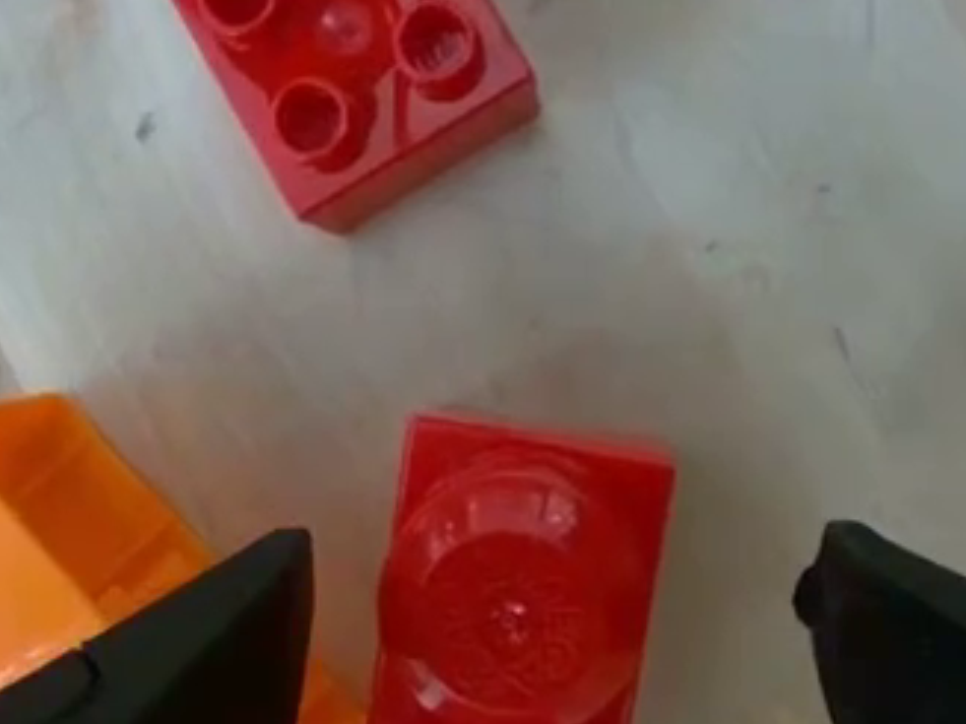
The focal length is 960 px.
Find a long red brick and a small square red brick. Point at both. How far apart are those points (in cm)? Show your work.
Long red brick: pixel (509, 654), depth: about 9.1 cm
Small square red brick: pixel (353, 33), depth: about 10.6 cm
Gap in the image plane: about 6.7 cm
Depth gap = 10.6 - 9.1 = 1.5 cm
Distance = sqrt(gap in the image plane^2 + depth gap^2) = sqrt(6.7^2 + 1.5^2) = 6.9 cm
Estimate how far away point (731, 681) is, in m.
0.127
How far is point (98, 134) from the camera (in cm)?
13.0
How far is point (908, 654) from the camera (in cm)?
8.4
